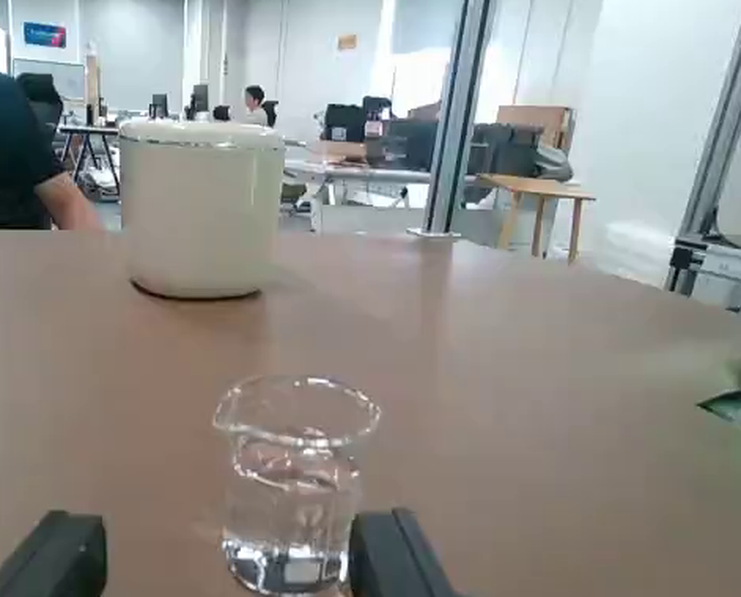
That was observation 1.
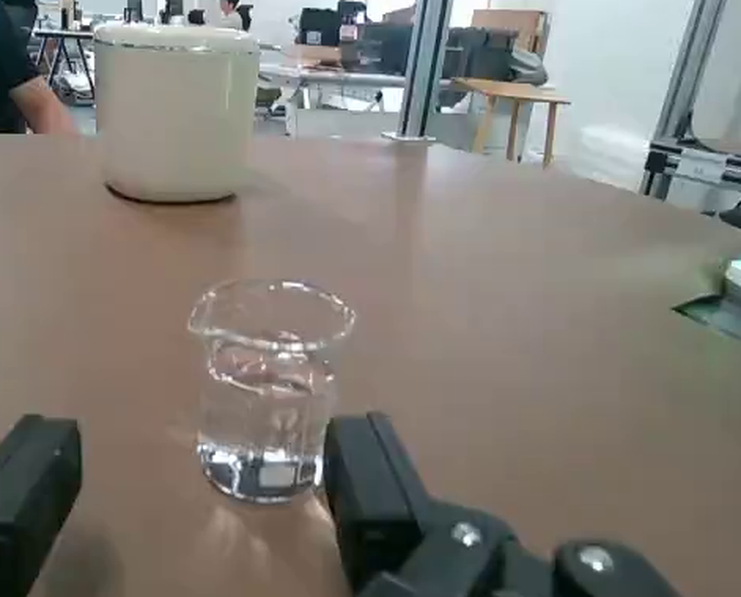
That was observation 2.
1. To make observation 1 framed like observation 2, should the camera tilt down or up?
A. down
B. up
A.
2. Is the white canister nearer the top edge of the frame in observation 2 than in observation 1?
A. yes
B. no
A.
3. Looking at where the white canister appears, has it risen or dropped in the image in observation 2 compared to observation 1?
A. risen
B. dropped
A.
